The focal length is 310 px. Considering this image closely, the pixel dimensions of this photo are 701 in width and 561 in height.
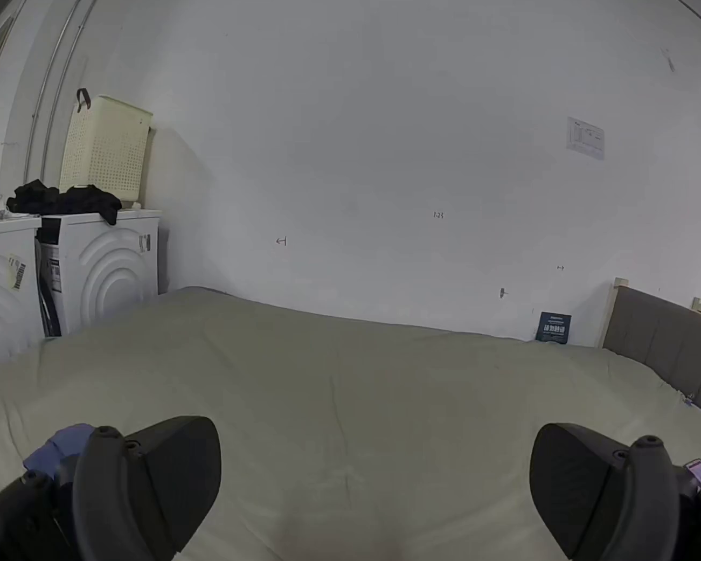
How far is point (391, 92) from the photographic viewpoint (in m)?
1.136

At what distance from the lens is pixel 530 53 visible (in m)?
0.999

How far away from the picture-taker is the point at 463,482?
412 mm

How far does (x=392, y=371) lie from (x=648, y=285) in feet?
4.888

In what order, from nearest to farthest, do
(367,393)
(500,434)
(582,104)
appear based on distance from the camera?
(500,434) < (367,393) < (582,104)

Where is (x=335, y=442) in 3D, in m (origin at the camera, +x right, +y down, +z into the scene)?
(-0.031, 0.289, 0.500)

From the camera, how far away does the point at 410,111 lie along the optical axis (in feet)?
3.739

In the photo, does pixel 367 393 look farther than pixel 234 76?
No

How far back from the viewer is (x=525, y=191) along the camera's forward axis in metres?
1.130

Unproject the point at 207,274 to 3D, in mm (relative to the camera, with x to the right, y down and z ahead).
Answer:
(-691, -32, 1377)

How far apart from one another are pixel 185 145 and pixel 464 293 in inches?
58.89

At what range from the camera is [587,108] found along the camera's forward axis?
1004mm

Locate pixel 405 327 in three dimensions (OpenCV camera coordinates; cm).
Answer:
(21.6, 18.8, 118.3)

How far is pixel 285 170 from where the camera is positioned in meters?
1.251

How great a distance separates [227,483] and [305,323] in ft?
2.426

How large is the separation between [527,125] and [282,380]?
136.3 centimetres

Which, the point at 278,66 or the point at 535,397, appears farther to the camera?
the point at 278,66

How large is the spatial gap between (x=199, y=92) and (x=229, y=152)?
0.410m

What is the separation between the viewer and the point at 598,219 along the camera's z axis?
1.090 metres

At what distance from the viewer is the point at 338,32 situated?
1106 millimetres

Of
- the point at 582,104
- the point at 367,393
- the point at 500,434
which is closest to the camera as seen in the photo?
the point at 500,434

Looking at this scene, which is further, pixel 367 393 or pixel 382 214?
pixel 382 214

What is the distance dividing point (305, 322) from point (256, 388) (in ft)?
1.584
